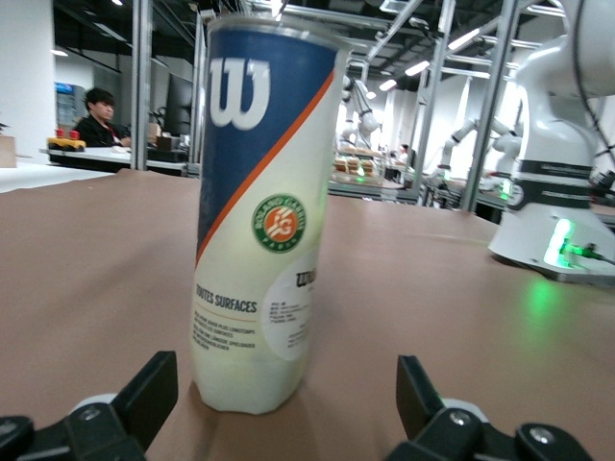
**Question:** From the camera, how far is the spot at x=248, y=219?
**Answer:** 184 millimeters

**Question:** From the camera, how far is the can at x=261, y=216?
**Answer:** 184 millimeters

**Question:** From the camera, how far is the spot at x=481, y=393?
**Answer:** 271 millimeters

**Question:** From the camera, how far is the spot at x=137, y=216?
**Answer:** 672 millimeters

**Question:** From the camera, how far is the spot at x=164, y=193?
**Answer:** 932 millimeters

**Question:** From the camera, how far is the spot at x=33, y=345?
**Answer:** 262 millimeters

